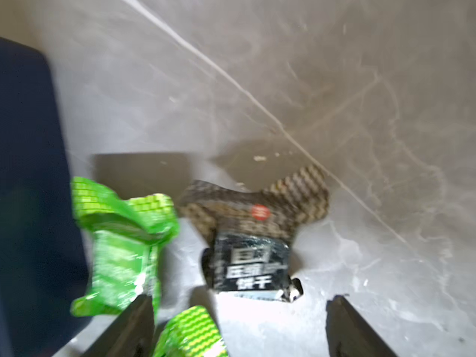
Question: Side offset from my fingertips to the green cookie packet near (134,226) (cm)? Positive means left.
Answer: 5.8

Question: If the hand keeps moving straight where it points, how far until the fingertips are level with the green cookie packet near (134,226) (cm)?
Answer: 5.2

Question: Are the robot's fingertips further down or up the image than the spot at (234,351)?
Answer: up

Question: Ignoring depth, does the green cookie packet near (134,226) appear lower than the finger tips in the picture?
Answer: no

